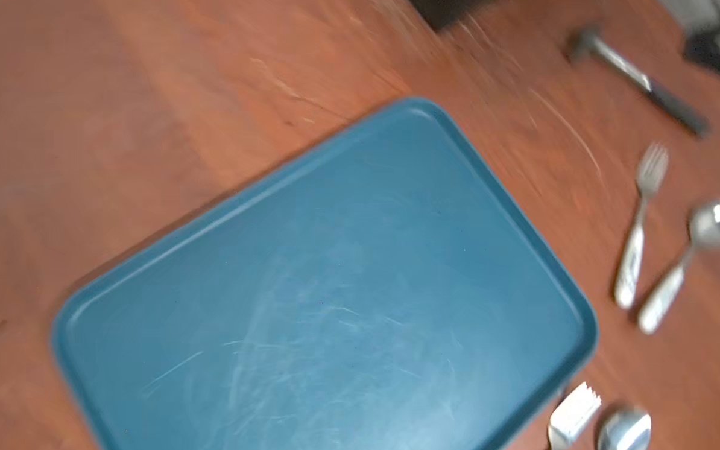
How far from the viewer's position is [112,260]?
0.29 metres

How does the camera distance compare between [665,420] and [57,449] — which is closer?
[57,449]

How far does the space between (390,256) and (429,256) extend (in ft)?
0.12

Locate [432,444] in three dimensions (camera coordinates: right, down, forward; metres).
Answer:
(0.056, 0.163, 0.322)

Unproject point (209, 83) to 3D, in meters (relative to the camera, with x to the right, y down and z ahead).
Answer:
(-0.143, -0.124, 0.374)

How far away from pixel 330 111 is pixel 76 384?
30.4cm

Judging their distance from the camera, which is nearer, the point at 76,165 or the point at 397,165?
the point at 76,165

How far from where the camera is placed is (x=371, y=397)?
318mm

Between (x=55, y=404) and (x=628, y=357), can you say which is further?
(x=628, y=357)

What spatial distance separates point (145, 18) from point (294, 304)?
0.30 m

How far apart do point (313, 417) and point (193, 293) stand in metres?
0.13

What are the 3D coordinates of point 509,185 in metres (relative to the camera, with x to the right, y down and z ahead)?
(0.147, -0.035, 0.437)

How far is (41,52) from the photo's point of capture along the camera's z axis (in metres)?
0.34

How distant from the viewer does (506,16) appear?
522 mm

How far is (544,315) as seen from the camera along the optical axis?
394mm

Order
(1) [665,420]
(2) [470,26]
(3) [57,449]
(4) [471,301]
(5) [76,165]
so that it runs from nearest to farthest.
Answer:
(3) [57,449] → (5) [76,165] → (4) [471,301] → (1) [665,420] → (2) [470,26]

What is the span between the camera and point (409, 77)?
0.45 meters

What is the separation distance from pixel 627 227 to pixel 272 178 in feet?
1.23

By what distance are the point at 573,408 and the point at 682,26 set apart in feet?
1.74

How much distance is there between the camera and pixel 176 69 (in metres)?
0.37

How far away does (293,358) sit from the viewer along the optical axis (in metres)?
0.31

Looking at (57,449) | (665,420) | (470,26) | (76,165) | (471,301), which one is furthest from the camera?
(470,26)

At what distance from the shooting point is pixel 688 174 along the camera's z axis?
520 mm
